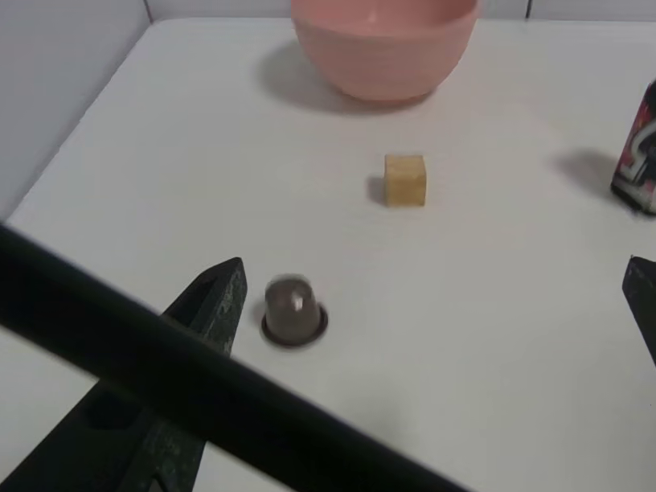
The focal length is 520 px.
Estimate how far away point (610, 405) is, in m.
0.246
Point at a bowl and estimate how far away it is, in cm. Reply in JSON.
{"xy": [384, 39], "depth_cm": 35.0}
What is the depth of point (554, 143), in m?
0.390
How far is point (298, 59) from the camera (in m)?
0.481
